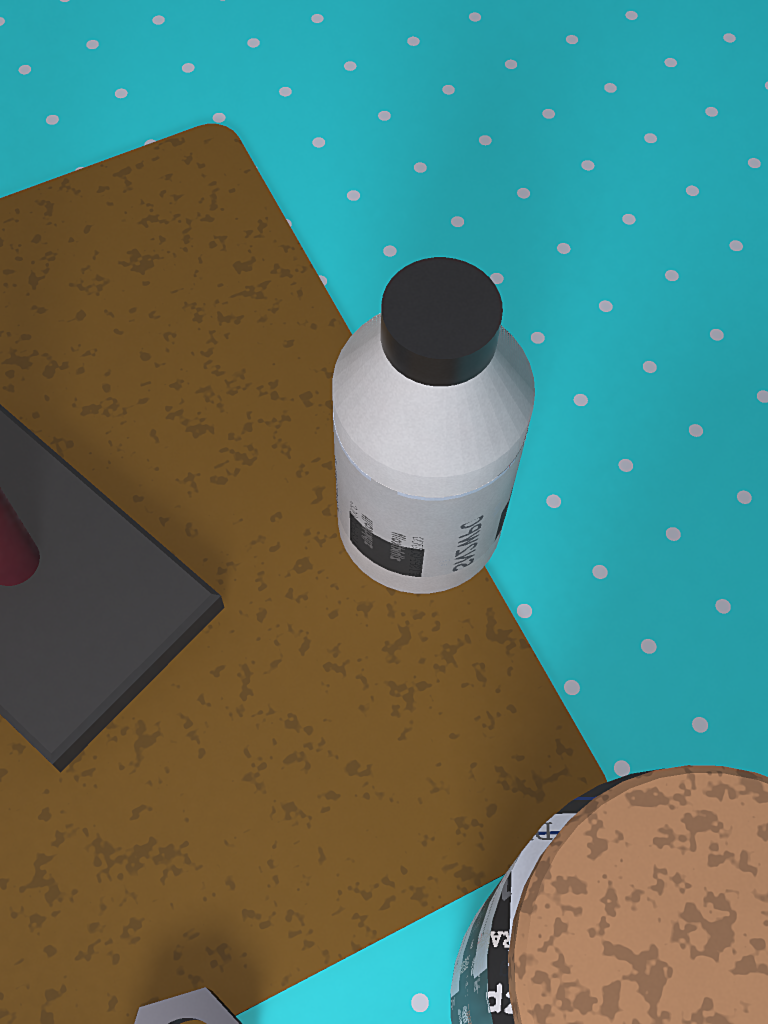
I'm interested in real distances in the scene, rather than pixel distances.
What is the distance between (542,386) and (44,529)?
180mm

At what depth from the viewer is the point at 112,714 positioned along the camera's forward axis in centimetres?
37.8

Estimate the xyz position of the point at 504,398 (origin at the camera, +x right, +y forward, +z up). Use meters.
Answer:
(0.032, 0.321, 0.030)

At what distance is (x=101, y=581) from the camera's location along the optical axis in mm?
387

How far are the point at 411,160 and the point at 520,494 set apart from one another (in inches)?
5.90

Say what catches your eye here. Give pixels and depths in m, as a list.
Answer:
- bottle [429, 428]: 0.316 m

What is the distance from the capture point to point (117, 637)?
379 millimetres

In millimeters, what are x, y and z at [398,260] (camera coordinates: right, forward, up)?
(5, 462, 95)

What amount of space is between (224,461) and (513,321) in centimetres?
11.9

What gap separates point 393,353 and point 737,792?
13.2 cm

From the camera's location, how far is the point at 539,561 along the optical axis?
0.41 m

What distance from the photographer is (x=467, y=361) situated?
0.978ft

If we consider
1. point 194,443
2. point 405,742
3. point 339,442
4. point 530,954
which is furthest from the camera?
point 194,443

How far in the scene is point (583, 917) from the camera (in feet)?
0.76

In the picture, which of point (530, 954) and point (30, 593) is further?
point (30, 593)

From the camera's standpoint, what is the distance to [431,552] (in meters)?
0.37

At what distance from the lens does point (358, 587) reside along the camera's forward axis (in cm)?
40.4

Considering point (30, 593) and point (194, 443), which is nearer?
point (30, 593)
